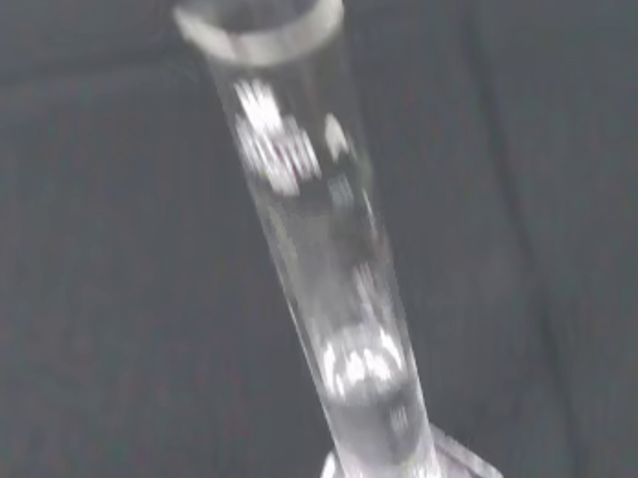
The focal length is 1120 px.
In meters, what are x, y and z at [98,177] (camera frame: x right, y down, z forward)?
(-0.096, -0.027, 0.486)

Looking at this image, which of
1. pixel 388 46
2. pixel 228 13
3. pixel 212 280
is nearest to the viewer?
pixel 228 13

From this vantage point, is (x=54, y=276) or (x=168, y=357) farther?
(x=54, y=276)

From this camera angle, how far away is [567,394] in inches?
14.51

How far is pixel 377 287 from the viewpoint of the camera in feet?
0.83

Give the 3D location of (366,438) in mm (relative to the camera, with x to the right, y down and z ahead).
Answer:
(12, 51, 290)

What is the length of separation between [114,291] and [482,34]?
20.3 cm

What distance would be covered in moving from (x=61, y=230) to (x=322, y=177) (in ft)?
0.88

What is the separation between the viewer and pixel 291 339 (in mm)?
404

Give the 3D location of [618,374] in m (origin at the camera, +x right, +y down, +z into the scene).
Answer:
(0.096, 0.043, 0.371)

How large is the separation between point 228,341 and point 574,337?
0.396ft

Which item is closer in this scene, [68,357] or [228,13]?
[228,13]

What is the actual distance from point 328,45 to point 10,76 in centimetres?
38.5

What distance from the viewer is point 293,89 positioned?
20.7 centimetres

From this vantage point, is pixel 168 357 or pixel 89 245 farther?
pixel 89 245

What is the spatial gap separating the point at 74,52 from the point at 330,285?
1.142ft

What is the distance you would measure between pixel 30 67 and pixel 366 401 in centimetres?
34.1

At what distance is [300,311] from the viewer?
0.26m

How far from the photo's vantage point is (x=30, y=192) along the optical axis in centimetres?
48.8

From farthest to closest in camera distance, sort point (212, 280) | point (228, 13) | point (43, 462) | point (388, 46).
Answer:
point (388, 46) → point (212, 280) → point (43, 462) → point (228, 13)

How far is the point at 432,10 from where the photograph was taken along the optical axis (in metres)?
0.52

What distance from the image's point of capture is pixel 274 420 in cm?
38.1

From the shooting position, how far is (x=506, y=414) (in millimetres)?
367
